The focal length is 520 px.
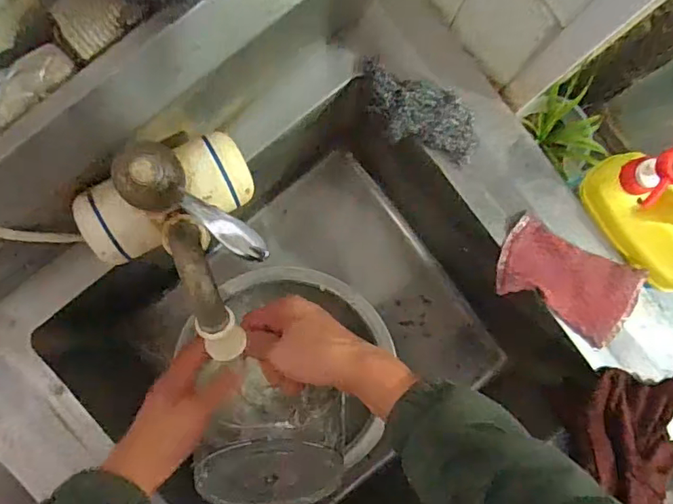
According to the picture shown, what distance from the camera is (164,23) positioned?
0.386 m

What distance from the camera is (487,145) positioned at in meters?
0.527

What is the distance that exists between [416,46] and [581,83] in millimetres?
181

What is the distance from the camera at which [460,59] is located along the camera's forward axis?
0.535 meters

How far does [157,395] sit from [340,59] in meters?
0.369

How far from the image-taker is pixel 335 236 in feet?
2.504

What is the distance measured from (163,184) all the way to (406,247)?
1.508ft

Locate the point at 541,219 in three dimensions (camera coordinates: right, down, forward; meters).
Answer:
(0.200, -0.028, 0.520)

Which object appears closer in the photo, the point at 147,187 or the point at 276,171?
the point at 147,187

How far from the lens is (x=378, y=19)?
544 millimetres

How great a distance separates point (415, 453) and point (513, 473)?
74 mm

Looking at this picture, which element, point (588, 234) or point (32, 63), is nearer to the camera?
point (32, 63)

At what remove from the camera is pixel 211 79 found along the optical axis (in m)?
0.430

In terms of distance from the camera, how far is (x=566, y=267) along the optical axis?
0.515 metres

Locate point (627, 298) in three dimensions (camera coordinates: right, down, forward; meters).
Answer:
(0.286, 0.048, 0.513)

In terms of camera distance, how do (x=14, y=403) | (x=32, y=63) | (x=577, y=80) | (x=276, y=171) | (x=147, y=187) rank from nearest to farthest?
(x=147, y=187), (x=32, y=63), (x=14, y=403), (x=577, y=80), (x=276, y=171)

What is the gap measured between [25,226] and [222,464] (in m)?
0.259

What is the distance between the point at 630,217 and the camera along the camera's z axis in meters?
0.497

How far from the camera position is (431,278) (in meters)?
0.757

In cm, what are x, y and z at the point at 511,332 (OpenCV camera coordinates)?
(24.9, 11.7, 73.5)

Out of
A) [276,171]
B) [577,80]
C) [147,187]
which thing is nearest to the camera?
[147,187]

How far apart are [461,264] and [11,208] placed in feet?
1.805
